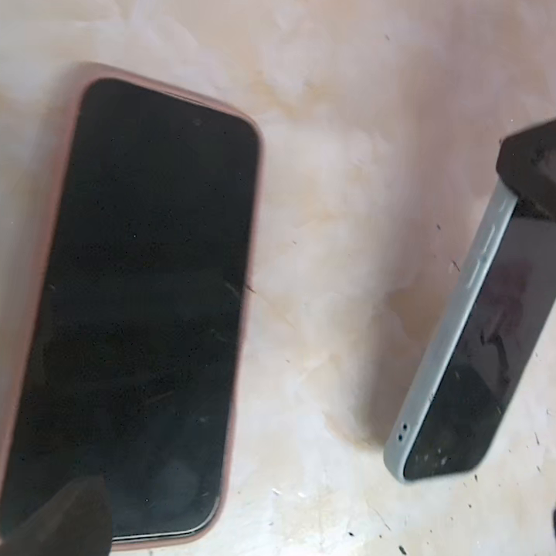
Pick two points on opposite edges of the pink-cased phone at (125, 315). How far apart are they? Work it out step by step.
Physical size ~ 6.9 cm
Edges: (38, 303), (240, 332)
Size in the image = sqrt((240 - 38)**2 + (332 - 303)**2) = 204 px
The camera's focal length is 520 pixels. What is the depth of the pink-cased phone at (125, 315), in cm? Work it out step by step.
Distance from the camera = focal length * physical size / size in the image = 520 * 6.9 / 204 = 17.6 cm
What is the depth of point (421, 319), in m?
0.26
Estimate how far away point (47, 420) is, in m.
0.16
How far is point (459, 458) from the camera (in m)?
0.23
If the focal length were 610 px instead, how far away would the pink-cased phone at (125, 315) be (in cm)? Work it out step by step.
Distance from the camera = focal length * physical size / size in the image = 610 * 6.9 / 204 = 20.6 cm
